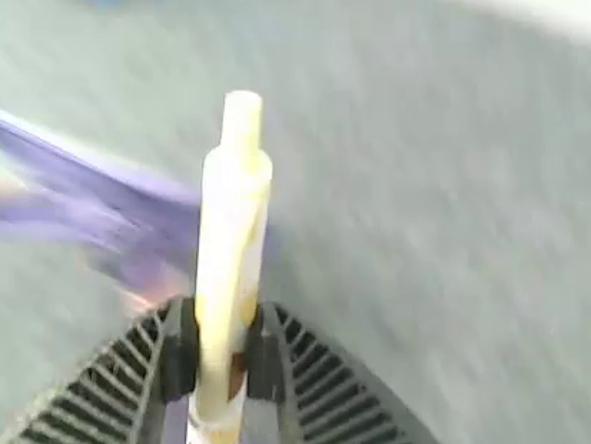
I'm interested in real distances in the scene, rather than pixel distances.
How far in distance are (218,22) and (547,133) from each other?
238 millimetres

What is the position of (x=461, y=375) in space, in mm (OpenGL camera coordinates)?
(79, -73, -315)

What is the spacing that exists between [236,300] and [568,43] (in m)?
0.398

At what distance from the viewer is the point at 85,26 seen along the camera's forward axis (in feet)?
1.533

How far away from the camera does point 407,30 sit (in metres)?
0.452

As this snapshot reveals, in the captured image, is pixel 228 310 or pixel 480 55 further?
pixel 480 55

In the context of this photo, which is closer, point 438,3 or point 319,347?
point 319,347

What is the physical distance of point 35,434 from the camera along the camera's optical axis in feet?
0.291

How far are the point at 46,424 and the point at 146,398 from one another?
0.049 ft

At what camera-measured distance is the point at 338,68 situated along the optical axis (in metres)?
0.434

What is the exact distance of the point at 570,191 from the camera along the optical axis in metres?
0.373

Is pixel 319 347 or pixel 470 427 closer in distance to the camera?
pixel 319 347

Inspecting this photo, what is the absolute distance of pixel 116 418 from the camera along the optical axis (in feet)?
0.313

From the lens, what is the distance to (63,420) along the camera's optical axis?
3.59 inches

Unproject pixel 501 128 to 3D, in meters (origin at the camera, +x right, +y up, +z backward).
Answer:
(0.126, 0.058, -0.400)

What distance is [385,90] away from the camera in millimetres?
422

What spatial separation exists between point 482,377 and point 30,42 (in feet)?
1.236

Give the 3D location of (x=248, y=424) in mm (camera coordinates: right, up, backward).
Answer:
(-22, -94, -304)

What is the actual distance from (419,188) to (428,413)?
0.130 meters

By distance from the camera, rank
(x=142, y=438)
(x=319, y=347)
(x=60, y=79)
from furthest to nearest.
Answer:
(x=60, y=79) → (x=319, y=347) → (x=142, y=438)

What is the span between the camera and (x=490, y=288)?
340 millimetres

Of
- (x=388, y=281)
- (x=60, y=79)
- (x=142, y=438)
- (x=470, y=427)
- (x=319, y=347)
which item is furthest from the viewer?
(x=60, y=79)

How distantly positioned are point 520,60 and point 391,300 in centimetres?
20.1
